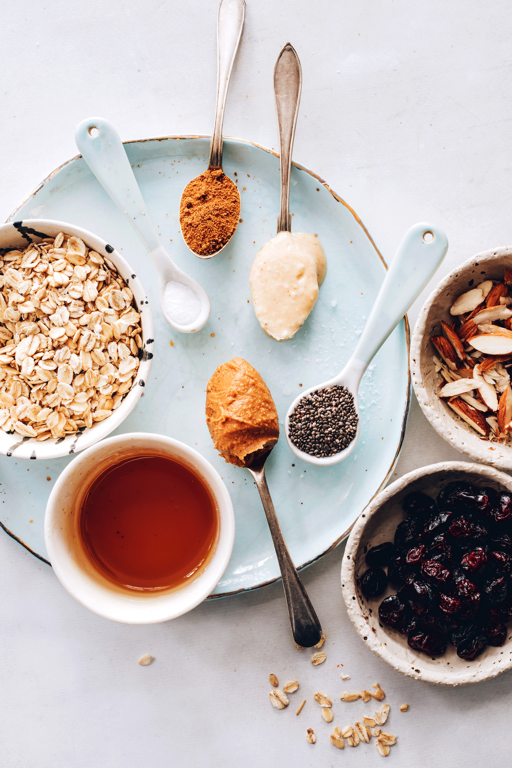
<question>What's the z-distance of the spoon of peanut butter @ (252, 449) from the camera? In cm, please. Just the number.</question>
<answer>25</answer>
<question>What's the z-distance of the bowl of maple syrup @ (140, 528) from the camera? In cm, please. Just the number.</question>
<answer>27</answer>
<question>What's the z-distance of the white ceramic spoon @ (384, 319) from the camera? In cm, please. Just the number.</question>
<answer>26</answer>
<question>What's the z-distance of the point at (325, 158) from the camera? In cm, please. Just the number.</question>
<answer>29</answer>
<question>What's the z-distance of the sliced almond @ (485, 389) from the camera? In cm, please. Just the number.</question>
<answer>27</answer>
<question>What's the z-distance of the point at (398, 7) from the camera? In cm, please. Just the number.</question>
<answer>29</answer>
